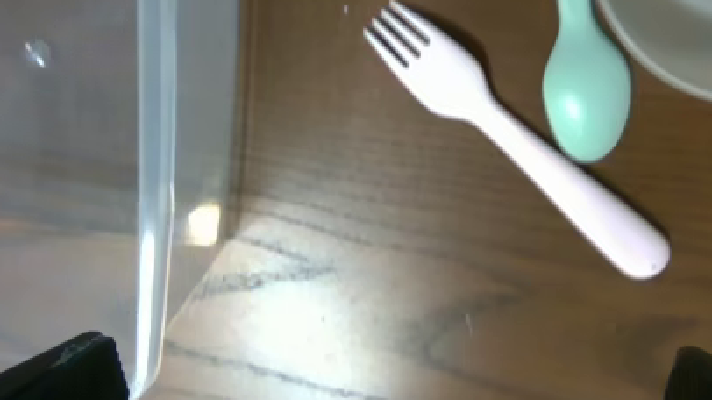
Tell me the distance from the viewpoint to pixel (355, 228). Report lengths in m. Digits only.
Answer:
0.253
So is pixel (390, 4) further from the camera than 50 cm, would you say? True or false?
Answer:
False
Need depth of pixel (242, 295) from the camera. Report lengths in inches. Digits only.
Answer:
10.6
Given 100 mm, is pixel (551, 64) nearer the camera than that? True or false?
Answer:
False
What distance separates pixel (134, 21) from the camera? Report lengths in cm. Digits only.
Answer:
23.7
